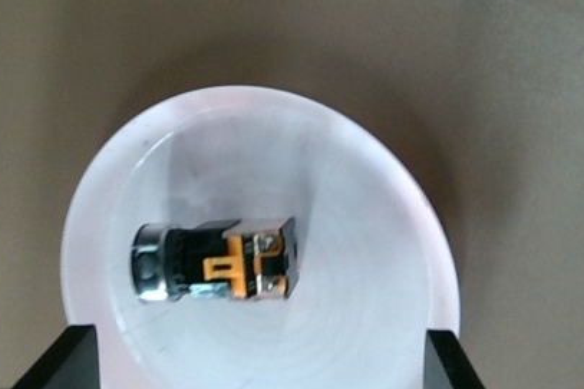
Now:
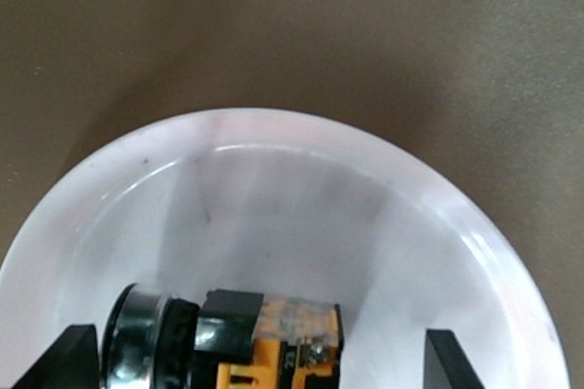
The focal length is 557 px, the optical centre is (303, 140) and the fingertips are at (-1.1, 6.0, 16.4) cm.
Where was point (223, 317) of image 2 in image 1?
[205, 231]
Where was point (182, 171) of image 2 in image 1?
[172, 145]
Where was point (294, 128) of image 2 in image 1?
[240, 97]
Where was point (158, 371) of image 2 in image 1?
[168, 272]
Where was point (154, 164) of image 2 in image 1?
[151, 143]
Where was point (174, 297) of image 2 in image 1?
[172, 228]
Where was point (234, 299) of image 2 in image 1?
[217, 224]
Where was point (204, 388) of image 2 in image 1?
[197, 276]
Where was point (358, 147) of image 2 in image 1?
[280, 103]
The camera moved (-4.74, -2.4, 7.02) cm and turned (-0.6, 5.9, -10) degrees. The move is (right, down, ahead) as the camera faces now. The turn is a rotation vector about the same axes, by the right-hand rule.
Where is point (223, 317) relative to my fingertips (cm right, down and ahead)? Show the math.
Match in image 1: (205, 231)
Lens distortion: small
Corrected for the turn = (205, 231) rotated by (0.6, -5.9, 10) degrees = (131, 203)
Parallax in y = 203 - 317 = -114 px
Pixels from centre = 203 - 140 = 63 px
Depth = (focal length * move down - pixels from centre * move ahead) / parallax = (557 * (-2.4) - 63 * 7.02) / (-114) = (-1336.8 - 442.26) / (-114) = -1779.06 / (-114) = 15.6 cm
Right of the camera = (x - centre x) * depth / focal length = (223 - 303) * 15.6 / 557 = -2.2 cm
Down from the camera = (y - centre y) * depth / focal length = (317 - 140) * 15.6 / 557 = 5.0 cm
Offset = (right, down, depth) - fingertips = (-2.2, 5.0, 15.6) - (-1.1, 6.0, 16.4) = (-1.1, -1.0, -0.8) cm
Would the fingertips close on that exact spot? maybe
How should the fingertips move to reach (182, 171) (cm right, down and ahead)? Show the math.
Match in image 1: (172, 145)
Lens distortion: small
Corrected for the turn = (172, 145) rotated by (0.6, -5.9, 10) degrees = (112, 111)
Parallax in x = 112 - 182 = -70 px
Pixels from centre = 112 - 303 = -191 px
Depth = (focal length * move right - pixels from centre * move ahead) / parallax = (557 * (-4.74) - (-191) * 7.02) / (-70) = (-2640.18 - (-1340.82)) / (-70) = -1299.36 / (-70) = 18.6 cm
Right of the camera = (x - centre x) * depth / focal length = (182 - 303) * 18.6 / 557 = -4.0 cm
Down from the camera = (y - centre y) * depth / focal length = (171 - 140) * 18.6 / 557 = 1.0 cm
Offset = (right, down, depth) - fingertips = (-4.0, 1.0, 18.6) - (-1.1, 6.0, 16.4) = (-2.9, -5.0, 2.2) cm
Would the fingertips close on that exact spot? no
